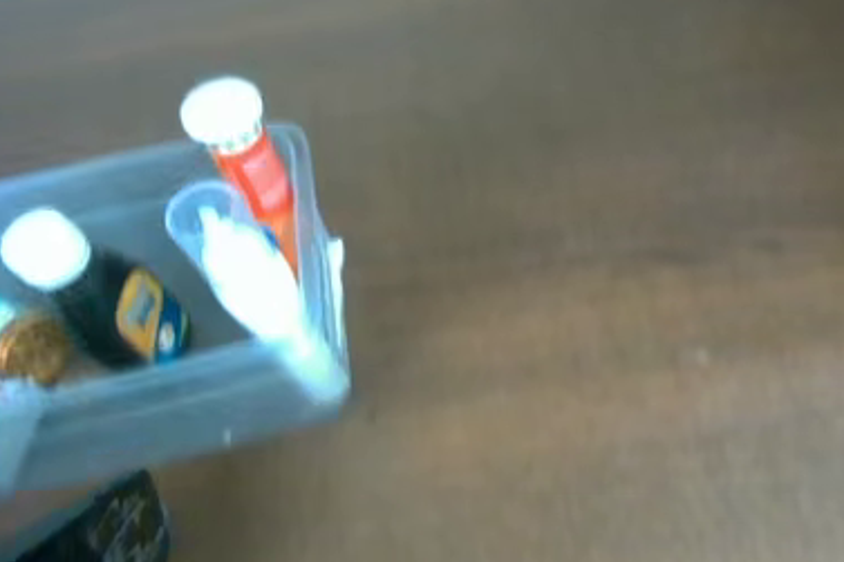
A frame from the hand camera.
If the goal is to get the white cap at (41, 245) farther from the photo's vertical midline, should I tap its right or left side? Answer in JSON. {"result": "right"}
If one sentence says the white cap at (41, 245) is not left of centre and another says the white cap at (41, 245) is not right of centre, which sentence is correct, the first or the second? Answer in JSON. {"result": "the second"}
